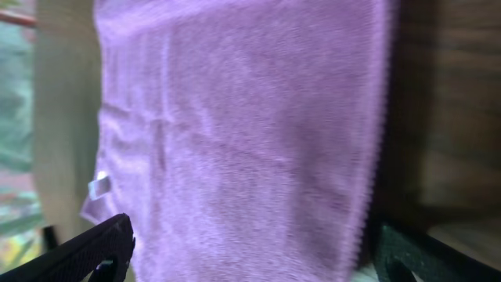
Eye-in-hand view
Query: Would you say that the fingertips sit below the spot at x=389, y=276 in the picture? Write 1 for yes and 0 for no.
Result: 0
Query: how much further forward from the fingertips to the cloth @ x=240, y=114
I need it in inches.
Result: about 2.5 inches
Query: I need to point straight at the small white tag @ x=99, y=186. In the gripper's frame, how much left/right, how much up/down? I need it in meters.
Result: left by 0.167 meters / down by 0.094 meters
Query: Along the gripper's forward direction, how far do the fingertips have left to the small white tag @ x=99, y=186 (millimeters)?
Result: about 162 millimeters
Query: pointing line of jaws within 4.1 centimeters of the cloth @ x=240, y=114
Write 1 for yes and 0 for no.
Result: 1
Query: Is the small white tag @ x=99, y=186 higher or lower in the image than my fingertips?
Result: higher
